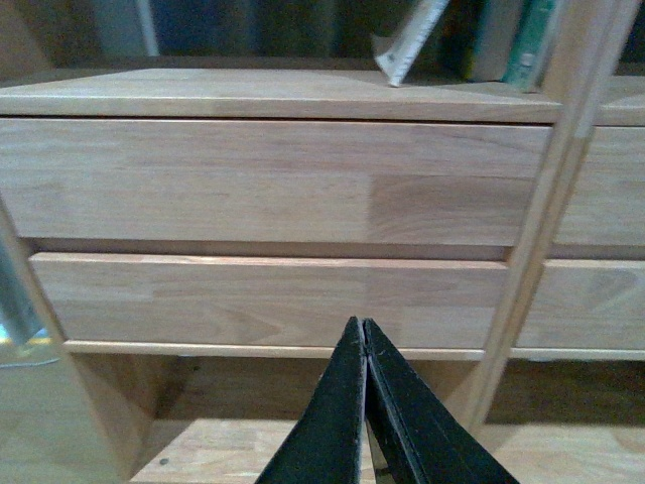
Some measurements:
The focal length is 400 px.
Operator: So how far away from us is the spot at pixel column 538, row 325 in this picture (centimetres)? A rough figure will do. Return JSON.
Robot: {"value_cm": 51}
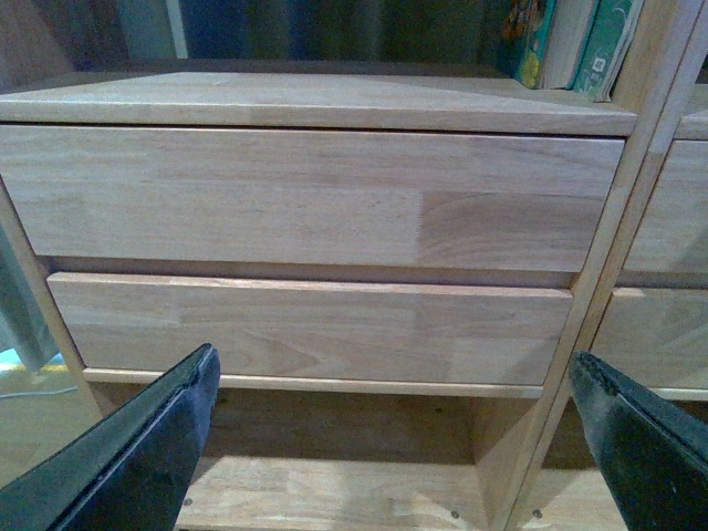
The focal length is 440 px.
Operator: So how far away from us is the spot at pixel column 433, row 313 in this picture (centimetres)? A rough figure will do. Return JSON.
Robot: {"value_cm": 47}
